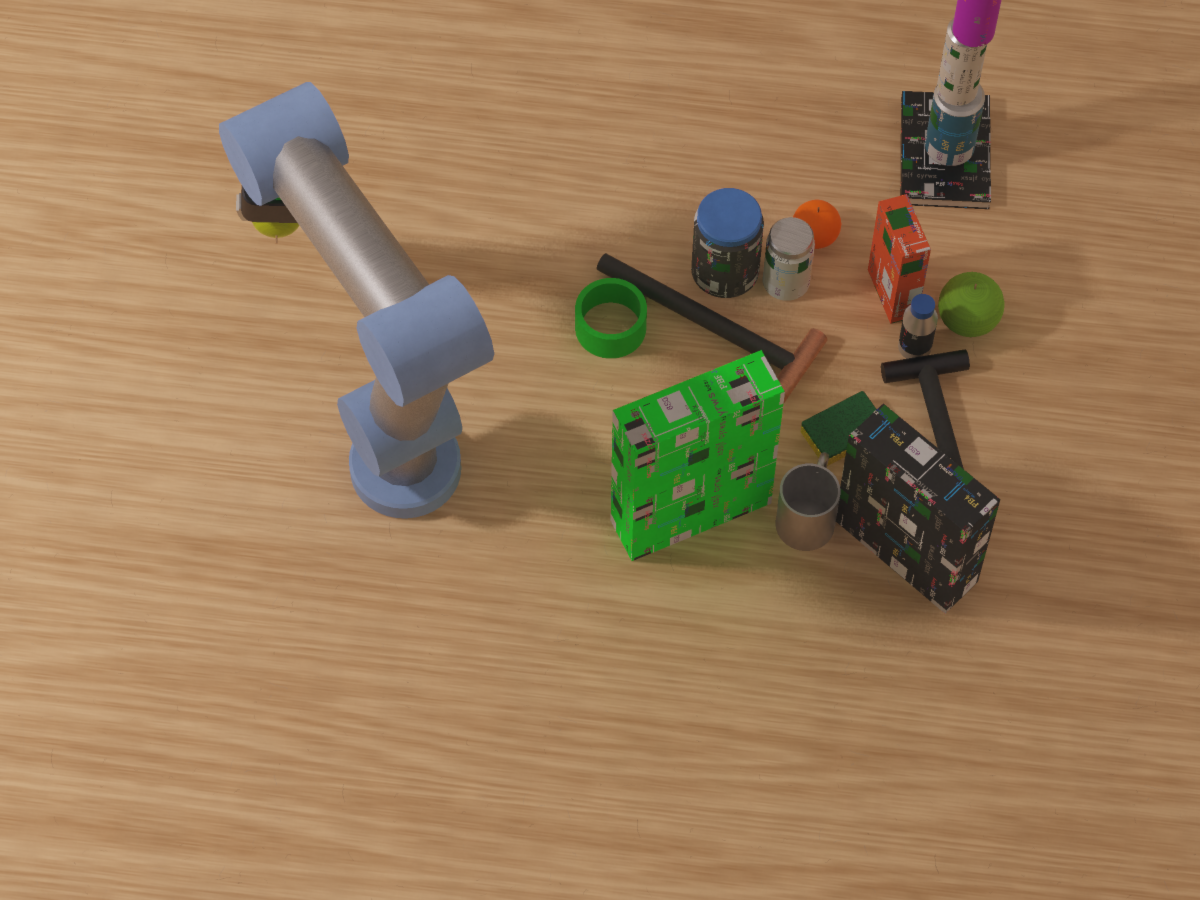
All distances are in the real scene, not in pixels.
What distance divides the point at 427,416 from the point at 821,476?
50.9 centimetres

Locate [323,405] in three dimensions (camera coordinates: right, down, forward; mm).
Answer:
(-352, -57, 3716)

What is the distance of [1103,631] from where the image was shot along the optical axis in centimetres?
357.2

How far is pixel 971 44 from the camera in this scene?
3.640 metres

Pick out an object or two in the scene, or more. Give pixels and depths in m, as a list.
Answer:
- jar (788, 259): 3.707 m
- book (935, 176): 3.865 m

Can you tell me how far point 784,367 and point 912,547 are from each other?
1.085ft

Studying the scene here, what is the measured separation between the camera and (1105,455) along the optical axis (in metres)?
3.688

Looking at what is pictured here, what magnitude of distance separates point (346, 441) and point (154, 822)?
1.810 feet

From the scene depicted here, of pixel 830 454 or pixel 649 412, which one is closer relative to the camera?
pixel 649 412

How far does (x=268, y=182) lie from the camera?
11.030 feet

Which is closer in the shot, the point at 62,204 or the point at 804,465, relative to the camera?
the point at 804,465

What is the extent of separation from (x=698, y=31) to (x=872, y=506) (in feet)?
2.679

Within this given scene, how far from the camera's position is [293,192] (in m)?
3.332

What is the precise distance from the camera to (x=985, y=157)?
12.730 ft

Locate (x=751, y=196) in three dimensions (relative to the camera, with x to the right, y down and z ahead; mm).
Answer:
(192, -322, 3706)

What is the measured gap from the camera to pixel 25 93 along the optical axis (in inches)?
155.23

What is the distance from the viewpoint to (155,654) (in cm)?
355.1

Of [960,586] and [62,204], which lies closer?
[960,586]
